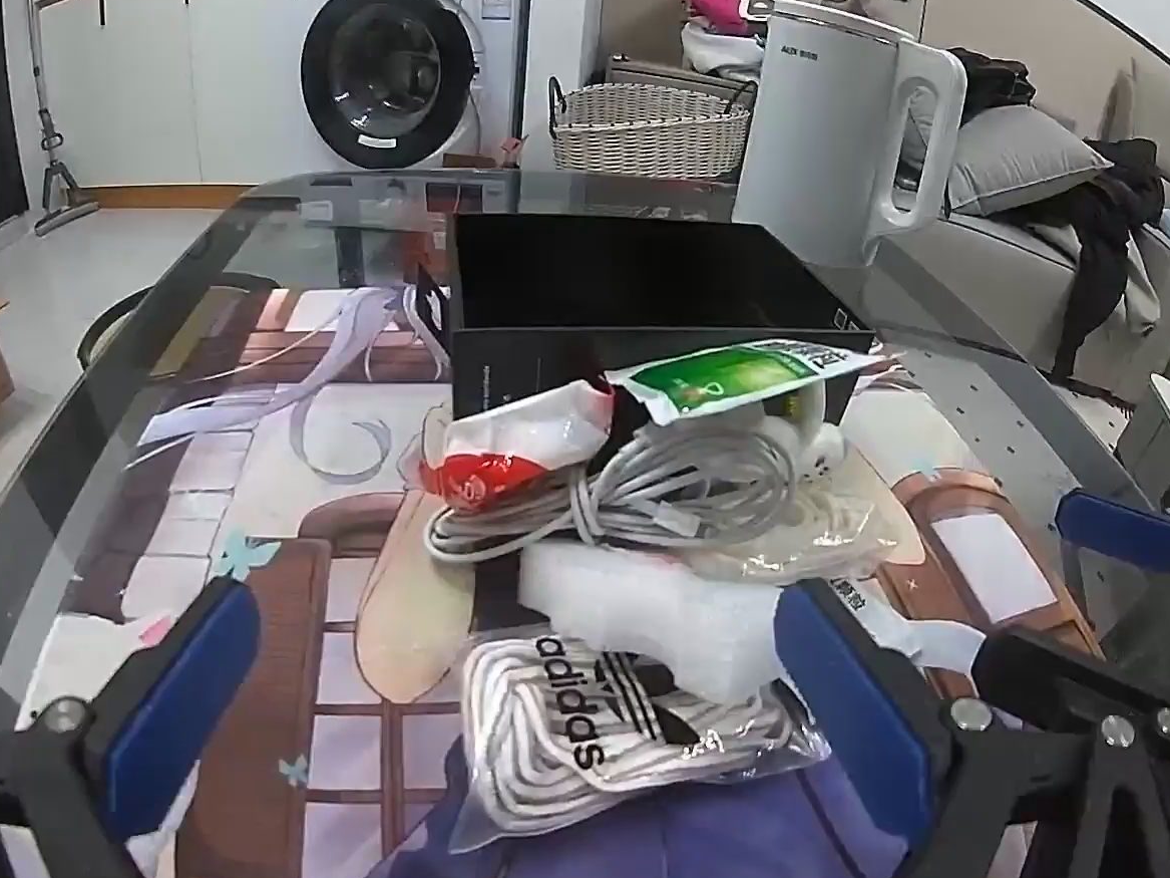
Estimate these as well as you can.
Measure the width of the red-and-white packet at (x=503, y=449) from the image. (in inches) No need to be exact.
1 in
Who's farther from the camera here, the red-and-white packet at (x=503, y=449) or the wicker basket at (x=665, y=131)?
the wicker basket
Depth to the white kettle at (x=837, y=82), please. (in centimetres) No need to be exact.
40 cm
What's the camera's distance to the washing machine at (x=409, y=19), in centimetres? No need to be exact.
120 cm
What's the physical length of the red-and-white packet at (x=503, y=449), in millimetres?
64 mm
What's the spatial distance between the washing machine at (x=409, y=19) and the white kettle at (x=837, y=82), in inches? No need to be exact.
45 in
